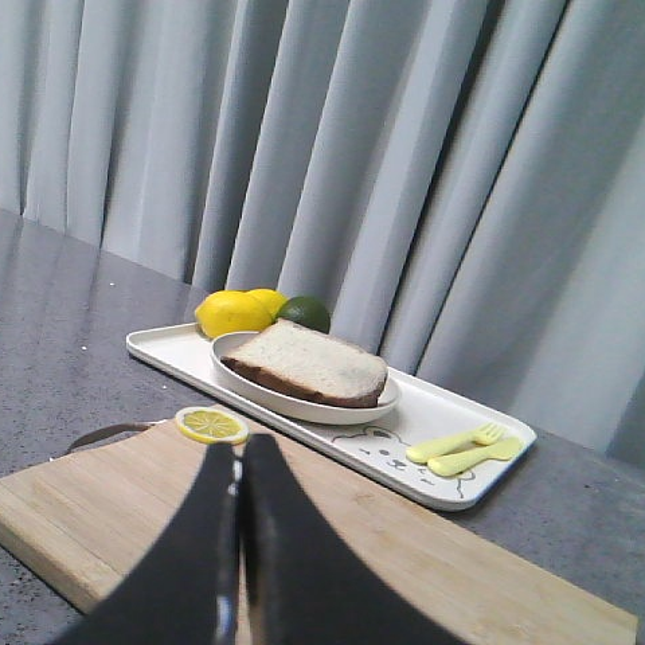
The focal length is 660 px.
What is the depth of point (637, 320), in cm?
69.7
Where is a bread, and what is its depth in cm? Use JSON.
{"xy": [290, 359], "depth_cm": 62.6}
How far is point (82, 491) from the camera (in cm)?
39.6
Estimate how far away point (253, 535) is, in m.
0.085
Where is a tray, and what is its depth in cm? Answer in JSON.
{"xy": [429, 410], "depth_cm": 70.1}
